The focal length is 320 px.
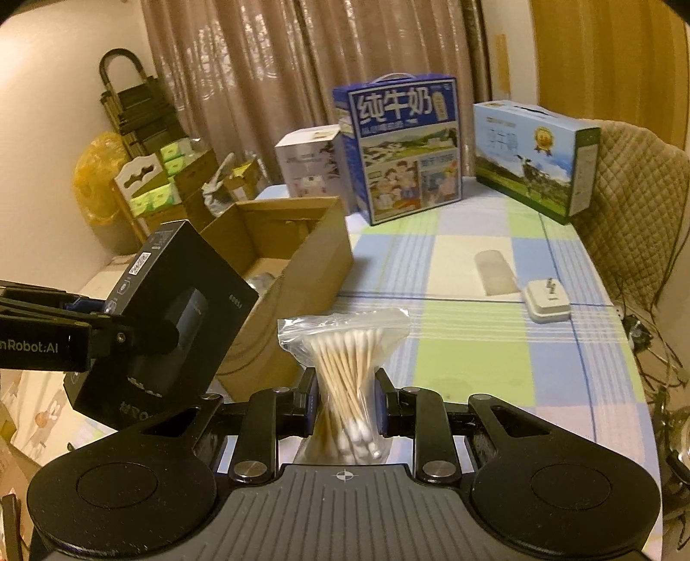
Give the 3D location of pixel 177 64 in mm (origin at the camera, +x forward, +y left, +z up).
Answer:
(1417, 1044, 1464)

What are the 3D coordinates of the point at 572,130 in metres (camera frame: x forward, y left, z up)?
(0.408, -0.404, 0.297)

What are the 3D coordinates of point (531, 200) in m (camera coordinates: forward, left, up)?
(0.591, -0.402, 0.210)

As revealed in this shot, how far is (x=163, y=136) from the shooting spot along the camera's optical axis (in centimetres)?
164.4

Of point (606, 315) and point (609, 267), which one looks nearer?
point (606, 315)

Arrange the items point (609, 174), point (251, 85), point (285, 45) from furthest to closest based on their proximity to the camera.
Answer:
1. point (251, 85)
2. point (285, 45)
3. point (609, 174)

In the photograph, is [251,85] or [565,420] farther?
[251,85]

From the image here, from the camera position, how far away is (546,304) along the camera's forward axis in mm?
376

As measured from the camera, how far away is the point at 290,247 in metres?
0.586

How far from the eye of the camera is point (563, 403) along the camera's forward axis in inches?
11.58

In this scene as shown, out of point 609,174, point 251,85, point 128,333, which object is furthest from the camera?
point 251,85

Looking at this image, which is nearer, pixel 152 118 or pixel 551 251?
pixel 551 251

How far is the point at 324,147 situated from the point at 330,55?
1.124 meters

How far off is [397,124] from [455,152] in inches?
5.77

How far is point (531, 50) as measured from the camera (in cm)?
49.8

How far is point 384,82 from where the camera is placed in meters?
0.493

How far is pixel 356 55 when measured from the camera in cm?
124.9

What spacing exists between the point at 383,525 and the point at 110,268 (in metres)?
1.916

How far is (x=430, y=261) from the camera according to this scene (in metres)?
0.532

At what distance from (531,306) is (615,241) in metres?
0.559

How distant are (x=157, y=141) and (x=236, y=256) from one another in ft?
5.480

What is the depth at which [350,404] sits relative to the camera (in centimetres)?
12.5

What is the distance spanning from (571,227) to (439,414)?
0.647m
